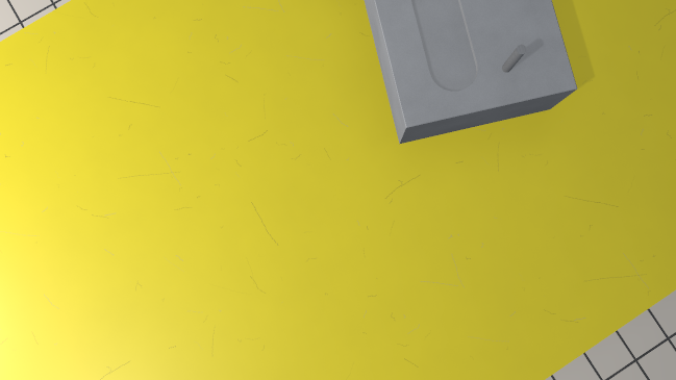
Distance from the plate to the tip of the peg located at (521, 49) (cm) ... 4.0
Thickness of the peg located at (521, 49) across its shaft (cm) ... 0.6
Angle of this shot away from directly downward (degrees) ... 6
